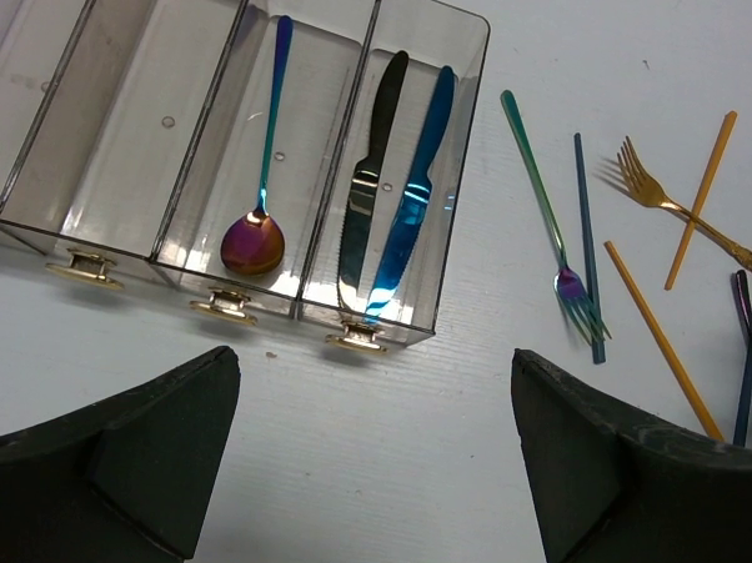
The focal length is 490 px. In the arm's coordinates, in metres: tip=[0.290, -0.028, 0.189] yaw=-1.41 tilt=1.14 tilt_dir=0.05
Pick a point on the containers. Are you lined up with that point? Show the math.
Containers: pixel (125, 136)
Spot straight below the gripper: (319, 393)
Offset right in the picture ≈ -0.136 m
Offset up in the picture ≈ 0.167 m
Picture right, in the arm's axes = (cos(yaw), sin(yaw)) = (cos(-1.41), sin(-1.41)) = (0.160, -0.987)
Picture up, in the arm's axes = (-sin(yaw), cos(yaw)) = (0.987, 0.160)
Move = offset right × picture right + offset up × picture up = -0.136 × (0.160, -0.987) + 0.167 × (0.987, 0.160) = (0.143, 0.161) m
Target = tip + move = (0.290, -0.028) + (0.143, 0.161) = (0.433, 0.133) m
Length of the move = √(0.143² + 0.161²) = 0.215 m
Lined up (within 0.02 m)? 0.215 ≥ 0.02, so no
